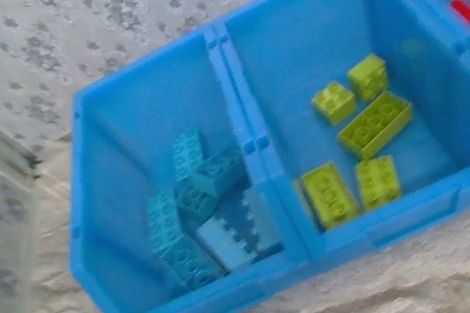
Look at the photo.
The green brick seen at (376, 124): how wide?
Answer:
3.7 centimeters
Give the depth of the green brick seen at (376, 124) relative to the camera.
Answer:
37.1 centimeters
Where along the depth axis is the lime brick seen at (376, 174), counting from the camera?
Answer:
35.7 centimeters
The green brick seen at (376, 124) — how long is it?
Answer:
6.9 centimeters
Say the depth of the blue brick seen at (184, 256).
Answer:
36.8 centimeters
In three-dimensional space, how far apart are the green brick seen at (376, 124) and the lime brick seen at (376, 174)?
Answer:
4.8 centimeters
